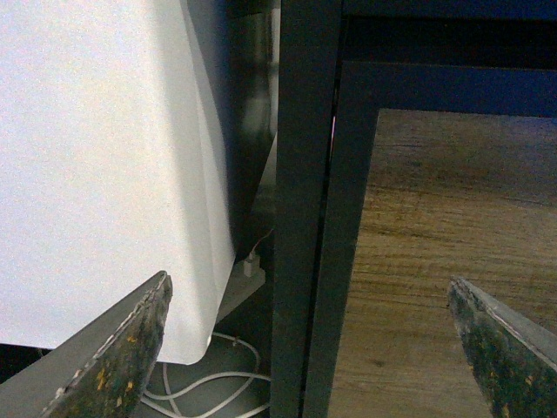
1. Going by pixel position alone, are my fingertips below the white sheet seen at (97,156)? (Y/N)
Y.
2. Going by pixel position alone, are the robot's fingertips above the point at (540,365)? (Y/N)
Y.
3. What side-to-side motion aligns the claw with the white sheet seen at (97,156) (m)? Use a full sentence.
The side-to-side move that centers the gripper on the white sheet seen at (97,156) is 0.119 m to the left.
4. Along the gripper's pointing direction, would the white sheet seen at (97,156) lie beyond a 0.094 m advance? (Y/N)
Y
